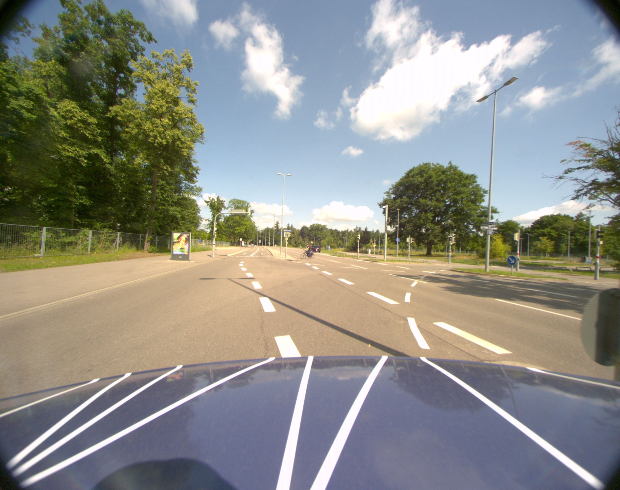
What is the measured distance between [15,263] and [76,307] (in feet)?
36.1

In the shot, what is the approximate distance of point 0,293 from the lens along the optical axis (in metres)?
6.44

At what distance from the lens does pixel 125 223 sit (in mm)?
27472

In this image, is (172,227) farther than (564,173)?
Yes

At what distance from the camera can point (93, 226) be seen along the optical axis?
19.6 m

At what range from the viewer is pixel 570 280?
44.3ft

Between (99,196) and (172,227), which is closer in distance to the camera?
(99,196)

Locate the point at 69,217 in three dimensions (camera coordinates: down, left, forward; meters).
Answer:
(-2.23, 19.37, 17.81)

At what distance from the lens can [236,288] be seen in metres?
8.51

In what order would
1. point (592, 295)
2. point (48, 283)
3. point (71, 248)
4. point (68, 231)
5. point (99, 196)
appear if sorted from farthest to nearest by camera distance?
point (99, 196) → point (71, 248) → point (68, 231) → point (592, 295) → point (48, 283)

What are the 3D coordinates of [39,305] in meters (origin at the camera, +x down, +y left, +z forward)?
(1.58, 7.09, 5.75)

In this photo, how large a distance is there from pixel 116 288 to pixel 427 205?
44411 mm

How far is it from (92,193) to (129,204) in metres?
5.52

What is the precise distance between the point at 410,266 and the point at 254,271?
1392 centimetres

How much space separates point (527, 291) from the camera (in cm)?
891

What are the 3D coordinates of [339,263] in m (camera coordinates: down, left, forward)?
(1.79, -2.86, 20.90)

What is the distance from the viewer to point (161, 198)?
31.1m

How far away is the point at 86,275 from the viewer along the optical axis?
33.1 ft

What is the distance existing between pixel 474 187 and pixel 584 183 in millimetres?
21539

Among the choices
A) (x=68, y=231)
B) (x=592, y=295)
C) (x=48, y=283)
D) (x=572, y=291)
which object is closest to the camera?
(x=48, y=283)

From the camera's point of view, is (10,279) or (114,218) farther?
(114,218)

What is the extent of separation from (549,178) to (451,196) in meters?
18.9

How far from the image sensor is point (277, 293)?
759 cm
